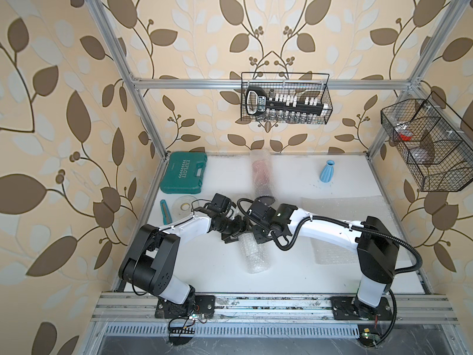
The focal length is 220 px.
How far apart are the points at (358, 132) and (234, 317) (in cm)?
102.8
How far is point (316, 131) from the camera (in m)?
1.142
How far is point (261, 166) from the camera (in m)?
1.049
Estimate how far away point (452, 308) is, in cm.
76.1
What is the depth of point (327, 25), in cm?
77.6
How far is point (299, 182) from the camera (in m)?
1.113
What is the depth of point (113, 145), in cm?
84.3
